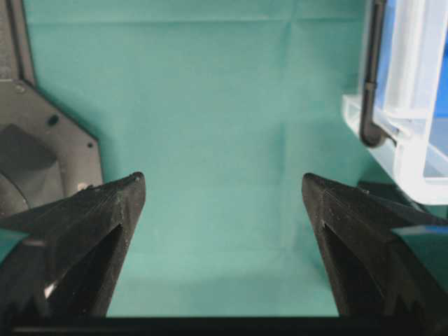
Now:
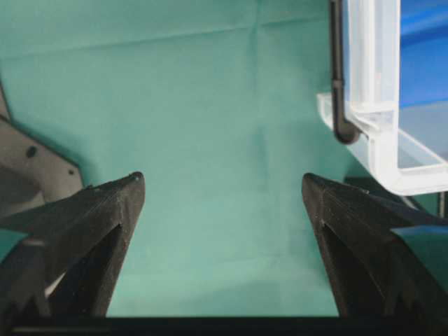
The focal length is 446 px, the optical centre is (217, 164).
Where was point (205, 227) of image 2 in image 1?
[215, 215]
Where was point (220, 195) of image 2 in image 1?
[233, 185]
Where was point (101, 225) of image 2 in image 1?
on the gripper
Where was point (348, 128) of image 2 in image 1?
[374, 132]
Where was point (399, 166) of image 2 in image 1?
[424, 175]
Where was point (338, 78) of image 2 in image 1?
[371, 81]
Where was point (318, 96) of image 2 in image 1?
[344, 97]
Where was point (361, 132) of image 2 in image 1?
[388, 137]
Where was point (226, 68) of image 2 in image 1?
[256, 59]
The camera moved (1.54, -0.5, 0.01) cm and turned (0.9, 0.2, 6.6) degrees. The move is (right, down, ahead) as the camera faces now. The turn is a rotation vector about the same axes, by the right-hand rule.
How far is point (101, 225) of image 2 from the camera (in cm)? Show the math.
Same point in image 1: it moves with the camera, so can't triangulate
Depth by eye ~ 12.7 cm
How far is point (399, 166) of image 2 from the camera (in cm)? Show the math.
Same point in image 1: (424, 175)
Lens distortion: small
Without the rotation = (424, 175) rotated by (-0.9, -0.2, -6.6) degrees = (422, 158)
Parallax in x = 422 - 399 = 23 px
Pixels from centre = 422 - 217 = 205 px
Depth = (focal length * move right - pixels from centre * move ahead) / parallax = (446 * 1.54 - 205 * 0.01) / 23 = (686.84 - 2.05) / 23 = 684.79 / 23 = 29.8 cm
